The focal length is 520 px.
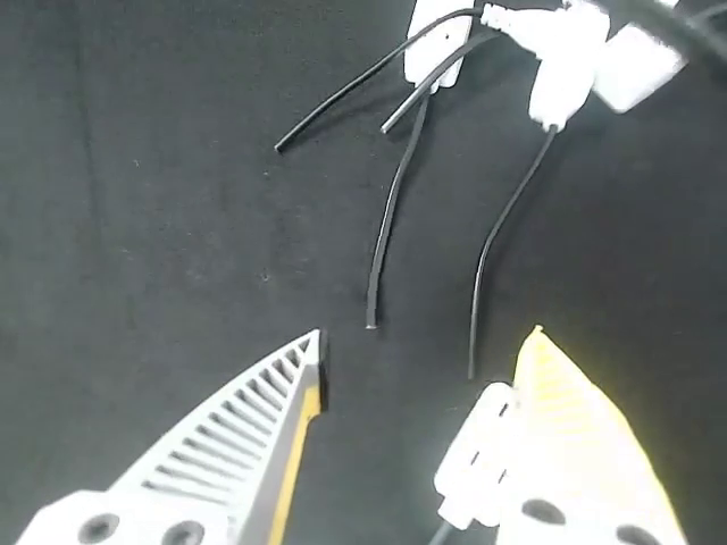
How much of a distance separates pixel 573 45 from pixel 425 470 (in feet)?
0.734

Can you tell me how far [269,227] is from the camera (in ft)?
0.865

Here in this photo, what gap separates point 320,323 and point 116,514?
174 mm

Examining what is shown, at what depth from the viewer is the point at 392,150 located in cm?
27.2

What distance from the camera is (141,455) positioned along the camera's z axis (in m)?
0.231

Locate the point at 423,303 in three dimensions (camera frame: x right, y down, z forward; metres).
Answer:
(0.034, 0.018, 0.244)

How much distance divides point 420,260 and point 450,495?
0.342 ft

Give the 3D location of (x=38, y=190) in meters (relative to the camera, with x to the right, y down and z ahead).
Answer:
(-0.171, -0.042, 0.283)

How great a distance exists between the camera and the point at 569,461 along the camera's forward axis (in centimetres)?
8.3

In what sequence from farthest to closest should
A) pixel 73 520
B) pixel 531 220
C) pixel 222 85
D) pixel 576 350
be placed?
pixel 222 85 → pixel 531 220 → pixel 576 350 → pixel 73 520

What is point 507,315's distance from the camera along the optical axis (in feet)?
0.782

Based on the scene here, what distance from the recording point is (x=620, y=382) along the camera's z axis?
22.5 centimetres

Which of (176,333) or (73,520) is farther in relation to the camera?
(176,333)

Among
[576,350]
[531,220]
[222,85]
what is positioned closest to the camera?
[576,350]

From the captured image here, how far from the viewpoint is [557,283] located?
0.792 ft

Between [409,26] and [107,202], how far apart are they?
194 millimetres

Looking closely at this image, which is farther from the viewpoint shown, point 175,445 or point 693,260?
point 693,260

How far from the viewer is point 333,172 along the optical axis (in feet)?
0.889

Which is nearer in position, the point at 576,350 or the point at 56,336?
the point at 576,350

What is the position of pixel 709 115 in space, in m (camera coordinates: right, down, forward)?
(0.183, -0.077, 0.263)

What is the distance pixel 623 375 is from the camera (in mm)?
226

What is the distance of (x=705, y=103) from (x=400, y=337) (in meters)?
0.200

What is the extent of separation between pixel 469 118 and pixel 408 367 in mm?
136
